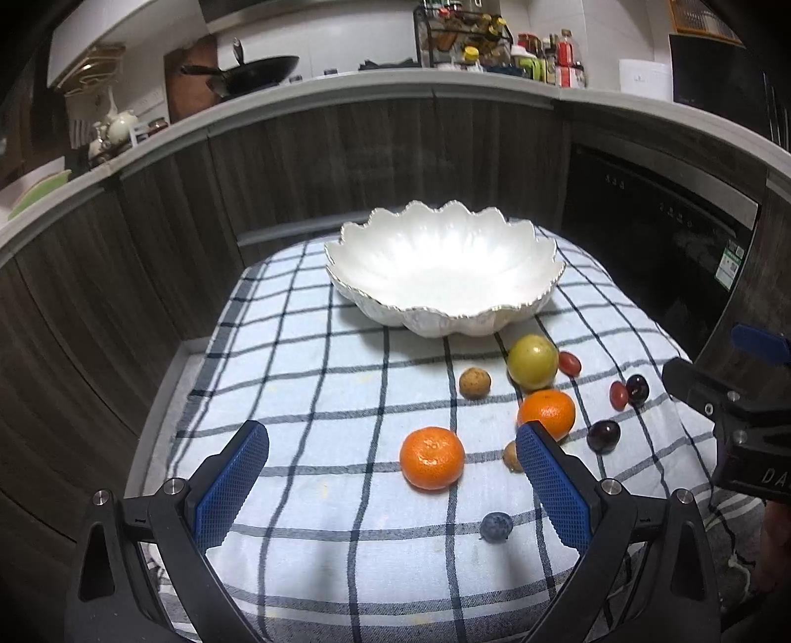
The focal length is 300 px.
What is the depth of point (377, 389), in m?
0.273
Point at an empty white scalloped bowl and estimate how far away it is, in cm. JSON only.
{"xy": [441, 268], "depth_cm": 41.8}
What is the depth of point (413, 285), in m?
0.390
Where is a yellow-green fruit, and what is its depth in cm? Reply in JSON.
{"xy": [532, 362], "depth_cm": 23.6}
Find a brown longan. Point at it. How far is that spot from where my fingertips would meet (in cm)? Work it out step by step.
Where the fingertips would meet: pixel (391, 416), depth ~ 13.1 cm
Brown longan: pixel (473, 383), depth ~ 24.5 cm
Ahead = object depth - fingertip depth = 24.5 - 13.1 = 11.4 cm
Right of the fingertips ~ 6.9 cm
Down from the fingertips ~ 0.4 cm
Total distance = sqrt(ahead**2 + right**2 + down**2) = sqrt(11.4**2 + 6.9**2 + 0.4**2) = 13.3 cm
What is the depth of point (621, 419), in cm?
21.0
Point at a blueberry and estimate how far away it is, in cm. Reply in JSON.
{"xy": [496, 527], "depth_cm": 15.6}
